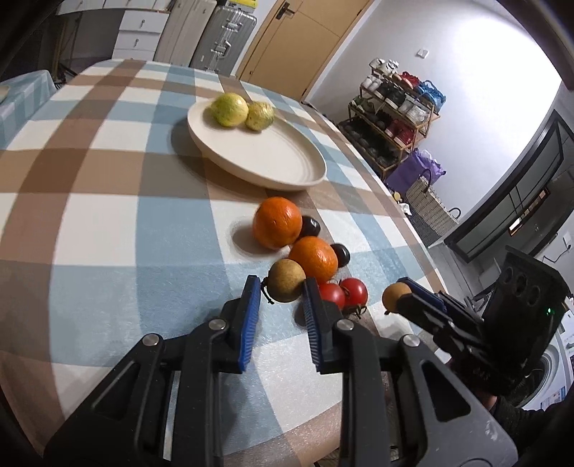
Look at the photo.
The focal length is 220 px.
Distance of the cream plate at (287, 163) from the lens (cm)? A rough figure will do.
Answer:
34 centimetres
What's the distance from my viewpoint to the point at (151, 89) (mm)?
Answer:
319 millimetres
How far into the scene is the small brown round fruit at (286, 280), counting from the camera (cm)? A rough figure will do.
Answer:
14 centimetres
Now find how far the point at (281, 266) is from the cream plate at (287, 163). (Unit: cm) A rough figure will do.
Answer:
23 centimetres
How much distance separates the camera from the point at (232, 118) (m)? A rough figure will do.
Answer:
0.31 metres
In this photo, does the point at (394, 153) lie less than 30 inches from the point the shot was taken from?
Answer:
No
